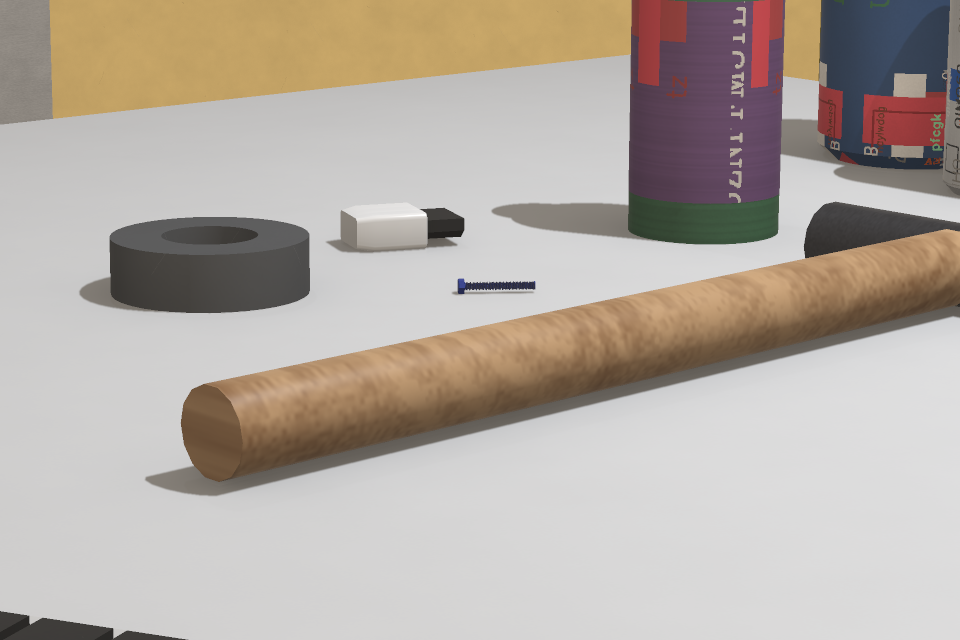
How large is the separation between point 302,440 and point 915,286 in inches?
9.85

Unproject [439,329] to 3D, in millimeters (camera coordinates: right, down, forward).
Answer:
(-13, 3, 875)

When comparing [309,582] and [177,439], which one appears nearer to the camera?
[309,582]

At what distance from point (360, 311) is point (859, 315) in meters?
0.160

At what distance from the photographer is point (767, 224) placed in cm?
102.0

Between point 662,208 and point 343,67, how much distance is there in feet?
9.602

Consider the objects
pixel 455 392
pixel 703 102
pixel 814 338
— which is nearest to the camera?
pixel 455 392

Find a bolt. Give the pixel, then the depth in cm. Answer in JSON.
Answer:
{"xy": [493, 286], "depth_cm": 92.6}

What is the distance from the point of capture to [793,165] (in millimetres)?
1179

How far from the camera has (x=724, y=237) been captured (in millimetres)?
1010

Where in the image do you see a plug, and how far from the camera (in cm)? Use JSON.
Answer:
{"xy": [396, 226], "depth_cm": 99.3}

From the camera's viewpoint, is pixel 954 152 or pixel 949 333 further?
pixel 954 152

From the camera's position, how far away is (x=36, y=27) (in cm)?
281.6

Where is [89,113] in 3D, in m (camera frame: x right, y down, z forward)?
(-0.556, -0.294, 3.982)

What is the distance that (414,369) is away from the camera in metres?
0.734

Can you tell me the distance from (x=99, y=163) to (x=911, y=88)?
13.38 inches

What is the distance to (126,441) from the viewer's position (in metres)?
0.744

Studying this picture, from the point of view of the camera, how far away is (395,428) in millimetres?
731

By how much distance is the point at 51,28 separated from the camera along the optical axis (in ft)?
13.002
